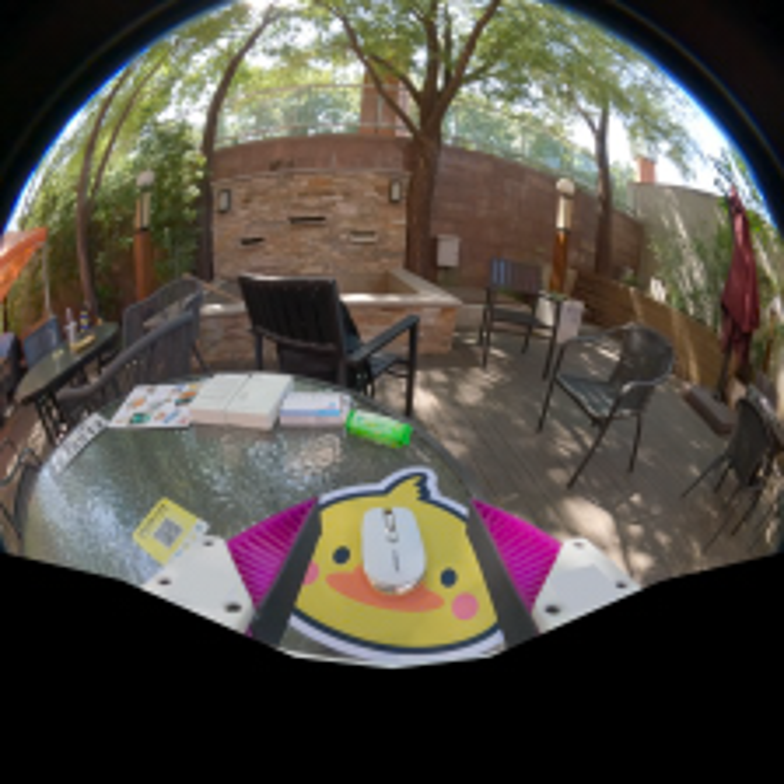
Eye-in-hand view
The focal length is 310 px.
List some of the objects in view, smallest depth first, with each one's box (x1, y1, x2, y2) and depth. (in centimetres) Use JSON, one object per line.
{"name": "yellow duck mouse pad", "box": [290, 469, 504, 662], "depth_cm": 22.5}
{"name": "yellow QR code card", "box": [133, 497, 210, 564], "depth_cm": 24.3}
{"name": "white computer mouse", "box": [360, 508, 427, 595], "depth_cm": 26.5}
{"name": "green bottle", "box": [346, 410, 413, 448], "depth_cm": 42.1}
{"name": "white book", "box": [189, 374, 248, 424], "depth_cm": 43.1}
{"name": "white book", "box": [224, 374, 294, 430], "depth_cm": 43.5}
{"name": "colorful paper booklet", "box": [108, 382, 200, 427], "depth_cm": 44.4}
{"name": "white book", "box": [280, 392, 350, 427], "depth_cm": 44.4}
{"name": "black chair", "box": [238, 276, 420, 416], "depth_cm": 92.9}
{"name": "black chair", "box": [539, 326, 672, 486], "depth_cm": 118.3}
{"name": "black chair", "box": [102, 276, 210, 374], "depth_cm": 177.0}
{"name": "black chair", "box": [476, 259, 556, 378], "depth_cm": 250.7}
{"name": "wooden lamp post", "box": [550, 178, 574, 294], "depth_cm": 299.4}

